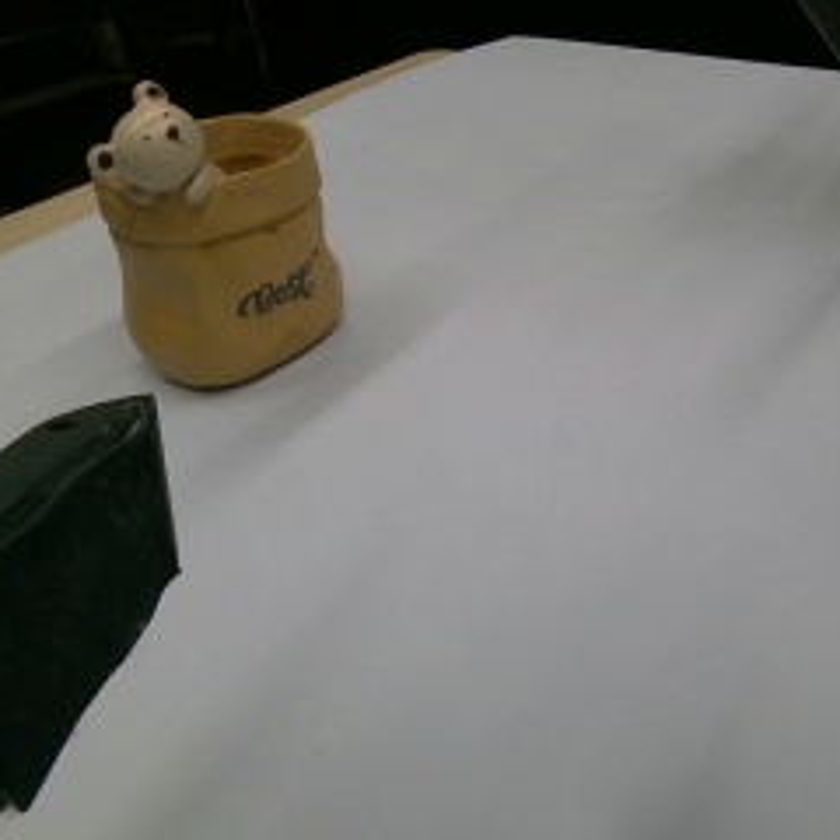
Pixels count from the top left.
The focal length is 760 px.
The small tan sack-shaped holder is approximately 7 cm in width.
